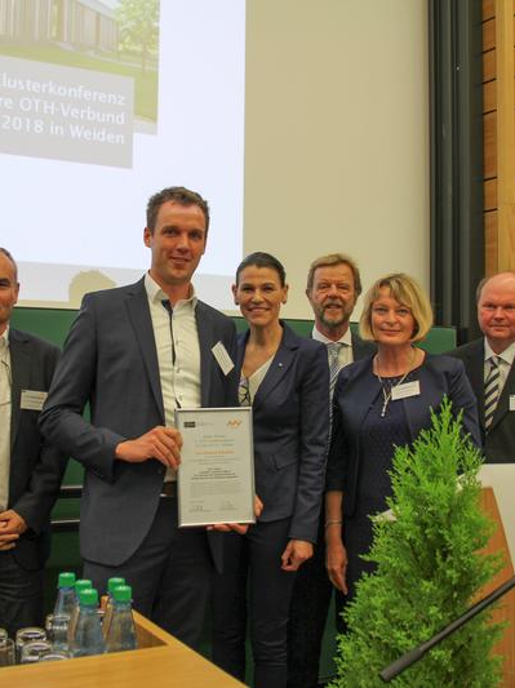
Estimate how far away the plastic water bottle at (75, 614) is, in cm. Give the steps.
Edge pixels: (81, 579), (72, 643)
Actual size ≈ 11.4 cm
Size in pixels = √((81 - 72)² + (643 - 579)²) = 65 px
Focal length ≈ 770 px
Distance from the camera = focal length × actual size / size in pixels = 770 × 11.4 / 65 = 135.0 cm
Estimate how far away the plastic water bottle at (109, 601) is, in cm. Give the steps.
Edge pixels: (125, 581), (104, 634)
Actual size ≈ 10.6 cm
Size in pixels = √((125 - 104)² + (634 - 581)²) = 57 px
Distance from the camera = focal length × actual size / size in pixels = 770 × 10.6 / 57 = 143.2 cm
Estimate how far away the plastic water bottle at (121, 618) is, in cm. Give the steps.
Edge pixels: (116, 585), (122, 651)
Actual size ≈ 11.7 cm
Size in pixels = √((122 - 116)² + (651 - 585)²) = 66 px
Distance from the camera = focal length × actual size / size in pixels = 770 × 11.7 / 66 = 136.5 cm
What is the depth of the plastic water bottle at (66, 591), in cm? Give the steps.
Edge pixels: (69, 571), (63, 615)
Actual size ≈ 8.4 cm
Size in pixels = √((69 - 63)² + (615 - 571)²) = 44 px
Distance from the camera = focal length × actual size / size in pixels = 770 × 8.4 / 44 = 147.0 cm
